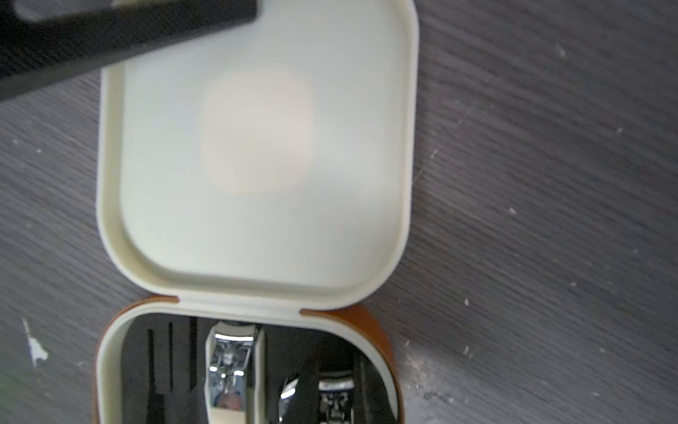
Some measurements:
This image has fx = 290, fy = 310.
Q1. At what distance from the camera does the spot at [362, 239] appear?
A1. 94 mm

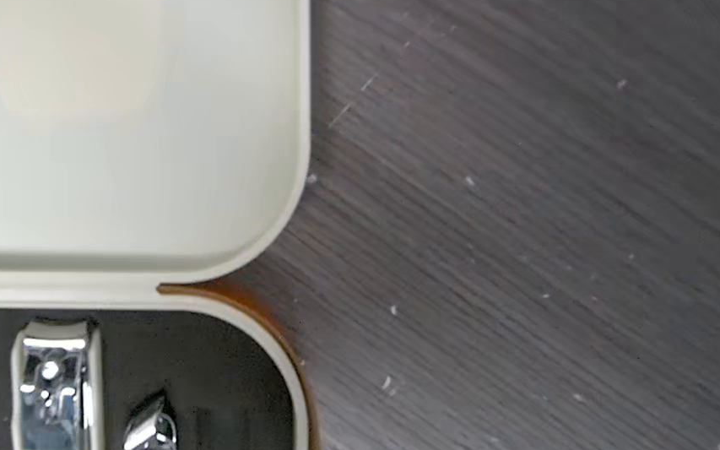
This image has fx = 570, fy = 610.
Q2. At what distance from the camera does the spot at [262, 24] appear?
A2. 129 mm

